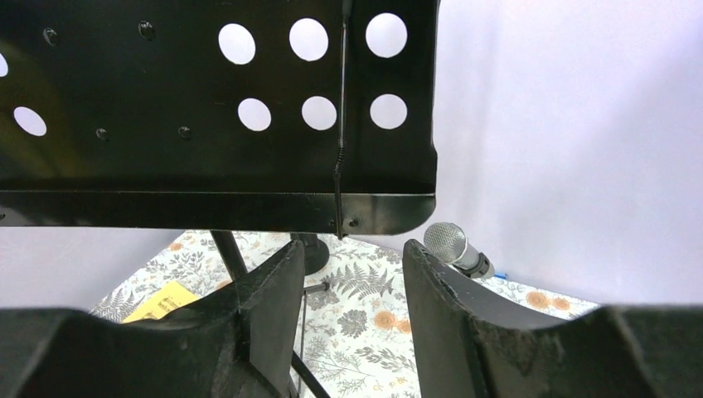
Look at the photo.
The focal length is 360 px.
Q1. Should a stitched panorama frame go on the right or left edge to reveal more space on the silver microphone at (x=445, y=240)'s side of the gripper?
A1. right

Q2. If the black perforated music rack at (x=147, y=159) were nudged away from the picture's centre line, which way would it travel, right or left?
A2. left

